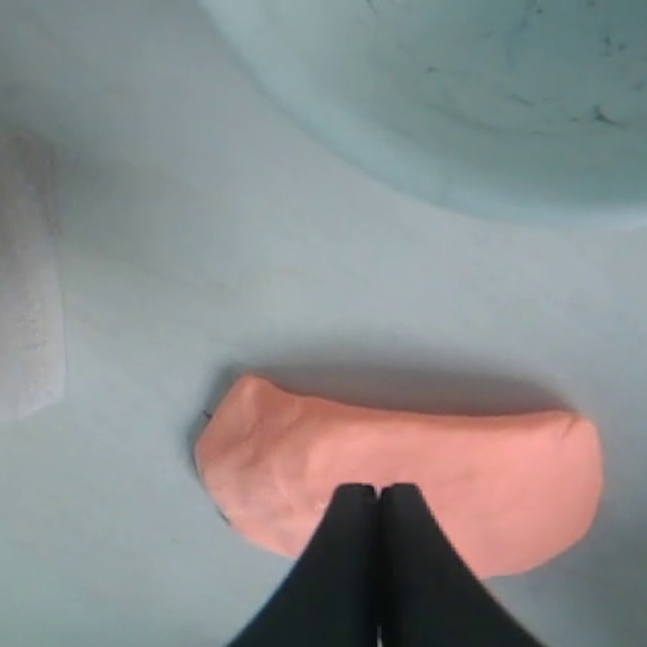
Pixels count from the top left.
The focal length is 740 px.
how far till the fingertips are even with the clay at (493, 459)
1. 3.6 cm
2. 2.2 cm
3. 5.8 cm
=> 1
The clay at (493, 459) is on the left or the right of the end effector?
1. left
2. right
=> 2
